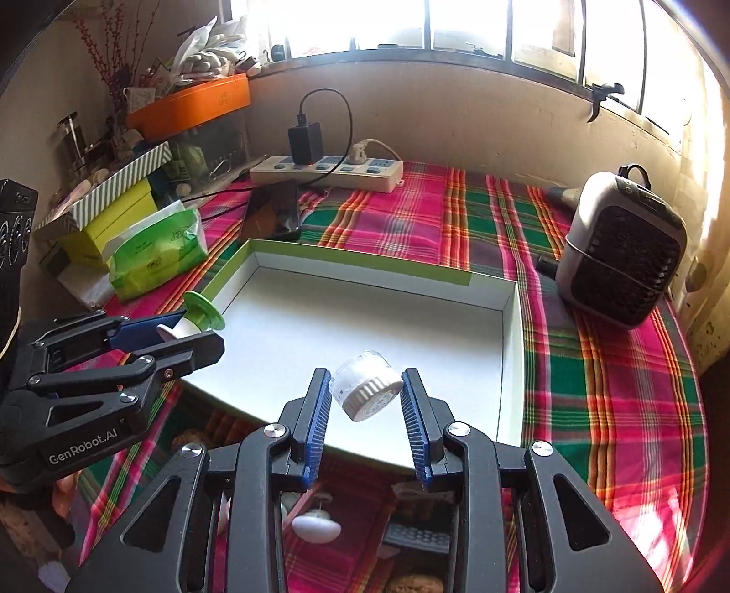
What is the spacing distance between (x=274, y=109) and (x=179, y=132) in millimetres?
211

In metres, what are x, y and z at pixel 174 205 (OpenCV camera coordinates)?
(-0.213, -0.113, 0.250)

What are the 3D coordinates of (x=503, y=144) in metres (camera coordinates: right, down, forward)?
(0.250, -0.288, 0.394)

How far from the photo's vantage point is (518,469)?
0.197 ft

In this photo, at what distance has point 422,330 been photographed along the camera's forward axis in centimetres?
21.1

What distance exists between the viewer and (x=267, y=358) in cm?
20.1

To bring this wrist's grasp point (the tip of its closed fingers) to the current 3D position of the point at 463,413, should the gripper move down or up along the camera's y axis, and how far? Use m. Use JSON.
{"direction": "down", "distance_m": 0.034}

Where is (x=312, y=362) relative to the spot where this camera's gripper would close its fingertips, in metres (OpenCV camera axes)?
(-0.038, 0.004, 0.069)

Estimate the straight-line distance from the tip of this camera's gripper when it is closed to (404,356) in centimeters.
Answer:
7.4

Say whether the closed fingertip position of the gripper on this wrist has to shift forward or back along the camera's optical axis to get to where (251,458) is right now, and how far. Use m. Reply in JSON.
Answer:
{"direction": "back", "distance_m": 0.066}

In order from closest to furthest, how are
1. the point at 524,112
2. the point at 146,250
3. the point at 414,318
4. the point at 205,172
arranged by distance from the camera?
the point at 414,318
the point at 146,250
the point at 524,112
the point at 205,172

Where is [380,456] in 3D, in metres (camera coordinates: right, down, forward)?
(0.010, 0.090, 0.152)

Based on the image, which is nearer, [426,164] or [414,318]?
[414,318]

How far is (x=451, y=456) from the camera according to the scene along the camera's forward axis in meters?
0.069

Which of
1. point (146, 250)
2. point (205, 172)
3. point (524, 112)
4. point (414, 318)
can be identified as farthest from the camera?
point (205, 172)

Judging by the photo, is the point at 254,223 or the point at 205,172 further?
the point at 205,172

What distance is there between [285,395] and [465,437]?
0.139 m

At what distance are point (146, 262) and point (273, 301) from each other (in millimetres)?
176

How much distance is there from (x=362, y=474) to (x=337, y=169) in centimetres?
38.2

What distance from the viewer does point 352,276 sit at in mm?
243

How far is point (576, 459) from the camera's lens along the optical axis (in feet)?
0.426

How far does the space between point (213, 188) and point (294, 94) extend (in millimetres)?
251

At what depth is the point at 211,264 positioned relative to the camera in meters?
0.286

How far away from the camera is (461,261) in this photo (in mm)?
267

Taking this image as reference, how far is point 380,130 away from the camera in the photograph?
456 mm

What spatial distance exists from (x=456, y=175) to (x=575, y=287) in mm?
297

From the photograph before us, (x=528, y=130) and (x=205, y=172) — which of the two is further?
(x=205, y=172)
